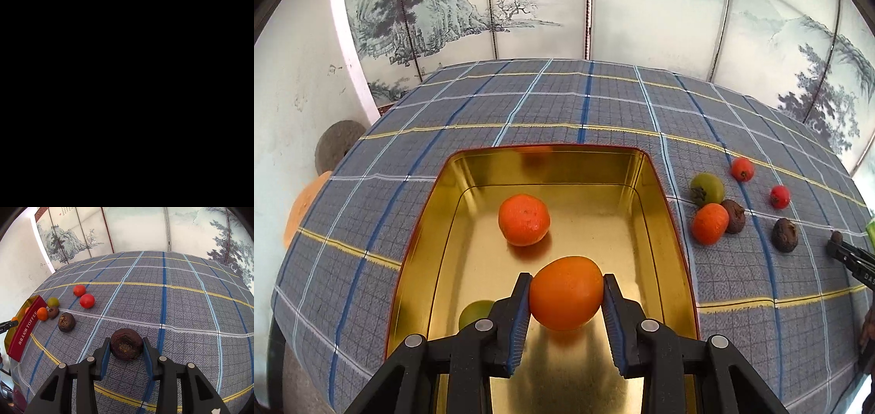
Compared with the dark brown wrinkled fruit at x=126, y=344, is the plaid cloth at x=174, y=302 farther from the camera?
Yes

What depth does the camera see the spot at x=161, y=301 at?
That's 172 mm.

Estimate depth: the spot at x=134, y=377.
I'd estimate 100 mm.

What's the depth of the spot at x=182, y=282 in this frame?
Roughly 201 mm.

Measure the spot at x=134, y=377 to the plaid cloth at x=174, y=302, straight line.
Straight line: 142 mm.

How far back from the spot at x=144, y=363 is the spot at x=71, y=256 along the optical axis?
Just about 993 mm.

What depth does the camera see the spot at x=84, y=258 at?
Estimated at 1098 mm.

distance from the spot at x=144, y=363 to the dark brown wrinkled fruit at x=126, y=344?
Estimated: 36 mm.

